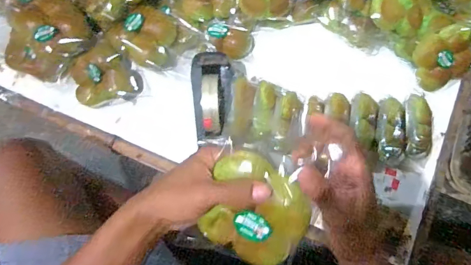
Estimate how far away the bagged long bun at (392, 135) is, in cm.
58.7
